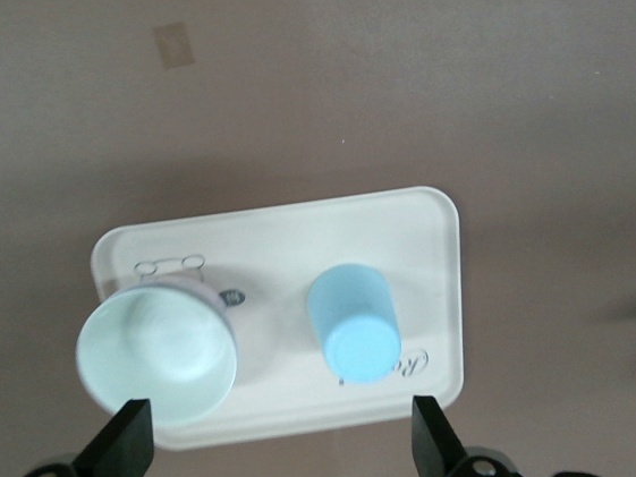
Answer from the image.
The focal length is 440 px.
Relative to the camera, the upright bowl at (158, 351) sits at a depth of 37 cm.
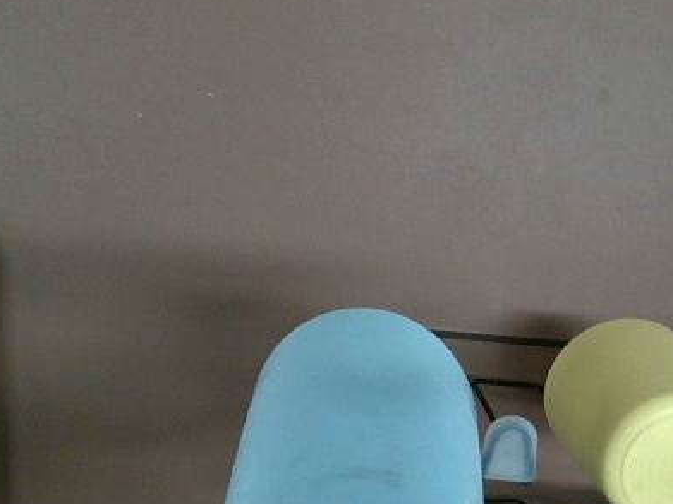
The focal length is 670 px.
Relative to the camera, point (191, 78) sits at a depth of 38 cm.
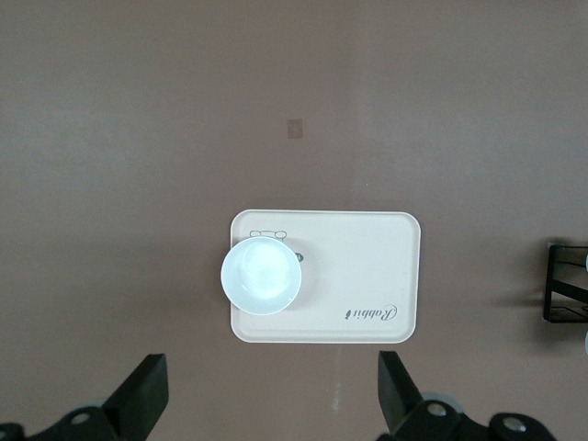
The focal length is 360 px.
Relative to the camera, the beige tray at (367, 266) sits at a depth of 59 cm.
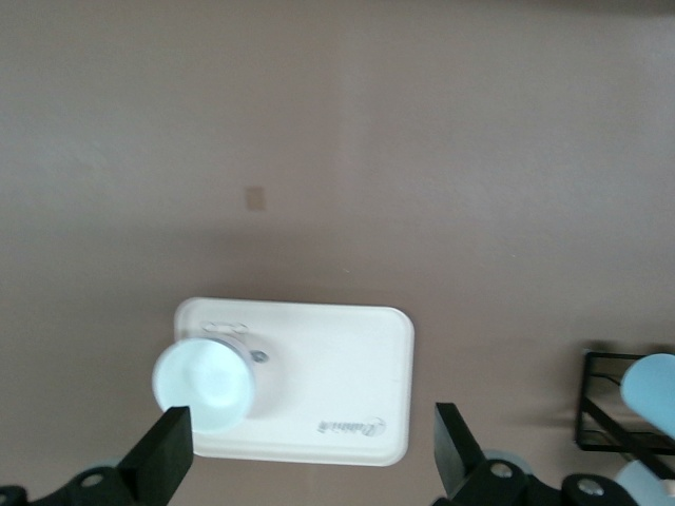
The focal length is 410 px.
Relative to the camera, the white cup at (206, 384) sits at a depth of 53 cm.
